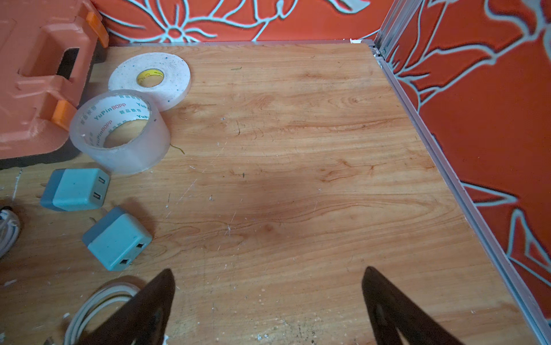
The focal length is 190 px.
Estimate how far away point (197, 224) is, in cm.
23.0
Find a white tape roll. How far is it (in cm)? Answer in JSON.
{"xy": [176, 86], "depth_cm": 31.0}
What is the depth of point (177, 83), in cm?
31.3
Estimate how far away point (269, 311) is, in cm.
19.7
